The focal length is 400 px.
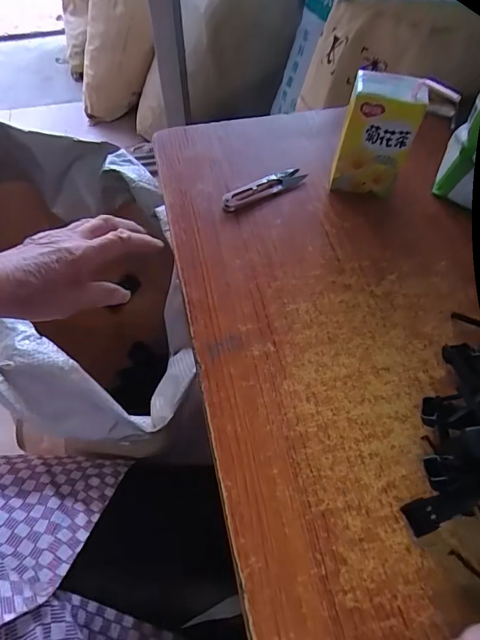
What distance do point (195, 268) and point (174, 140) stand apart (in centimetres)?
19.5

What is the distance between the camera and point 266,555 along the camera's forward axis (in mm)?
273

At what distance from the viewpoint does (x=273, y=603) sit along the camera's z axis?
259 millimetres

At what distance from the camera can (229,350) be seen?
13.72 inches

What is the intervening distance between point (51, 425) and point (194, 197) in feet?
0.886

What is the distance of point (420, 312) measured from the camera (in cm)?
37.0

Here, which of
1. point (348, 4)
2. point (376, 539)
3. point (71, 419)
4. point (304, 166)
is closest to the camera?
point (376, 539)

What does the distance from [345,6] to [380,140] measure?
34.8cm

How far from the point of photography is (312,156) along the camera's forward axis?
45.9 centimetres

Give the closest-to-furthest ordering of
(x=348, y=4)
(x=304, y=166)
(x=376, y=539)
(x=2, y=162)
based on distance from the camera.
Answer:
(x=376, y=539) → (x=304, y=166) → (x=2, y=162) → (x=348, y=4)

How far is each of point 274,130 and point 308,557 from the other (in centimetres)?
44.6

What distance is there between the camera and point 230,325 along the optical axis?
36.3 cm

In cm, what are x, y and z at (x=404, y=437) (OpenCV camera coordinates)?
(12.7, 9.1, 31.3)

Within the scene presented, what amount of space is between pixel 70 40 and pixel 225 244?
1.648 meters

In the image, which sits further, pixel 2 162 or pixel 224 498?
pixel 2 162

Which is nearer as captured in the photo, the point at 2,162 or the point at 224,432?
the point at 224,432

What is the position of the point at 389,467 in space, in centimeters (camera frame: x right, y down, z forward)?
(11.2, 11.0, 30.2)

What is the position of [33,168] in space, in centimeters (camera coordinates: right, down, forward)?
(-26.4, -19.5, 51.8)

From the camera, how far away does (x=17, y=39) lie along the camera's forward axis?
1635mm

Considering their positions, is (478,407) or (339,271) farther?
(339,271)

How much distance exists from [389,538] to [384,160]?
0.335 meters

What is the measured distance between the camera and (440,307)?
0.371m

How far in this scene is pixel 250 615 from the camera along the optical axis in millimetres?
256
